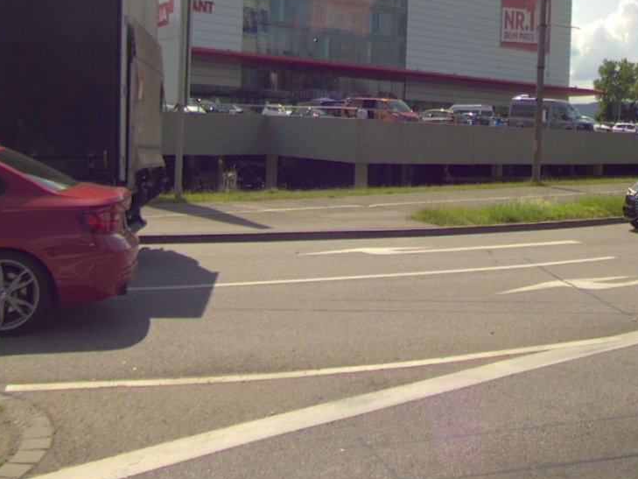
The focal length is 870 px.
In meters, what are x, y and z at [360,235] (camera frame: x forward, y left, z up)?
(13.37, -0.62, 0.07)

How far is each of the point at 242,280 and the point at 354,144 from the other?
1667 cm

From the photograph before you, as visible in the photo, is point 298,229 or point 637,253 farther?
point 298,229

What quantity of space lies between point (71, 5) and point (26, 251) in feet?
12.6

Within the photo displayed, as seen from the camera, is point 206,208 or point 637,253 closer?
point 637,253

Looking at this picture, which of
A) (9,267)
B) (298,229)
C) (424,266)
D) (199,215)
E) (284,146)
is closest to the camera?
(9,267)

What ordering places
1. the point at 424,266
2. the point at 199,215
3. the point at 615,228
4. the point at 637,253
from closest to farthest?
the point at 424,266, the point at 637,253, the point at 199,215, the point at 615,228

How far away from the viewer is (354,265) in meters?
10.4

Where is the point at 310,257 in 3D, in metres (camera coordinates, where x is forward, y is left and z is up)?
(11.00, 0.11, -0.20)

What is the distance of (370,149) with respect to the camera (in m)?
25.7

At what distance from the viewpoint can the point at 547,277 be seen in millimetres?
9755

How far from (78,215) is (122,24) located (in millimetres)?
3473

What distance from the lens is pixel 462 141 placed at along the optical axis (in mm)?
28483

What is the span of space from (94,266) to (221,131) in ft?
69.2

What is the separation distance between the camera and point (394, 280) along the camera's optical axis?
9.29 metres

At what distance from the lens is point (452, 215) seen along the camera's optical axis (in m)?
14.9

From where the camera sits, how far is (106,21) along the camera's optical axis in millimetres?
9314

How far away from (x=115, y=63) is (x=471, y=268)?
4.68 m

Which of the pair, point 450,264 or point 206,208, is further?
point 206,208

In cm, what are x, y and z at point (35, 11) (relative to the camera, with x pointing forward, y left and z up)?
(930, 309, 238)

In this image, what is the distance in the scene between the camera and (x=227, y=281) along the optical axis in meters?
9.11

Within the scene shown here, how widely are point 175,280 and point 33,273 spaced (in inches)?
106

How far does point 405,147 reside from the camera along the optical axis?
26755mm
